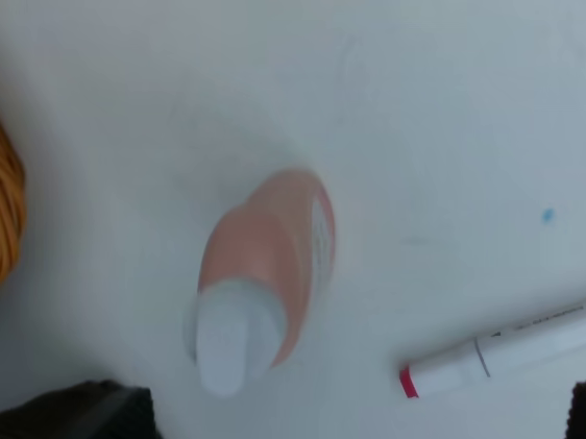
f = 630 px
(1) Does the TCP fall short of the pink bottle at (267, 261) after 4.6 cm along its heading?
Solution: yes
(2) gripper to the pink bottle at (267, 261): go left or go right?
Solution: left
